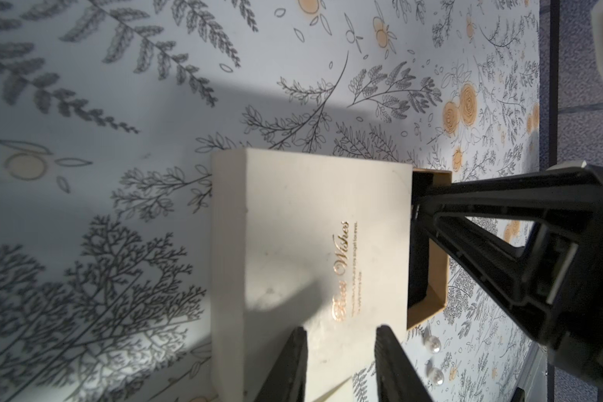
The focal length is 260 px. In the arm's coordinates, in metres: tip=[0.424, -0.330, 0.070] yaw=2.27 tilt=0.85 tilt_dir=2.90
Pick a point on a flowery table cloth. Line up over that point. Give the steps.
Flowery table cloth: pixel (135, 65)
Spot straight below the gripper: (320, 327)
Error right in the image ≈ -0.055 m
Error up in the image ≈ 0.090 m
Image right, in the arm's axes = (cos(yaw), sin(yaw)) = (cos(2.27), sin(2.27)) = (-0.644, 0.765)
Image up, in the arm's axes = (-sin(yaw), cos(yaw)) = (-0.765, -0.644)
Move = error right · image right + error up · image up = -0.055 · (-0.644, 0.765) + 0.090 · (-0.765, -0.644) = (-0.033, -0.100) m
Goal = tip + move = (0.424, -0.330) + (-0.033, -0.100) = (0.391, -0.430) m
Length of the move = √((-0.033)² + (-0.100)²) = 0.105 m
Lined up before the move (within 0.02 m)? 0.105 ≥ 0.02, so no
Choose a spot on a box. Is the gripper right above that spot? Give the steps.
Box: pixel (312, 216)
Spot straight below the gripper: (320, 327)
Error right in the image ≈ -0.005 m
Error up in the image ≈ 0.041 m
Image right, in the arm's axes = (cos(yaw), sin(yaw)) = (cos(2.27), sin(2.27)) = (-0.644, 0.765)
Image up, in the arm's axes = (-sin(yaw), cos(yaw)) = (-0.765, -0.644)
Move = error right · image right + error up · image up = -0.005 · (-0.644, 0.765) + 0.041 · (-0.765, -0.644) = (-0.028, -0.030) m
Goal = tip + move = (0.424, -0.330) + (-0.028, -0.030) = (0.396, -0.360) m
Length of the move = √((-0.028)² + (-0.030)²) = 0.041 m
Lined up (within 0.02 m)? 0.041 ≥ 0.02, so no
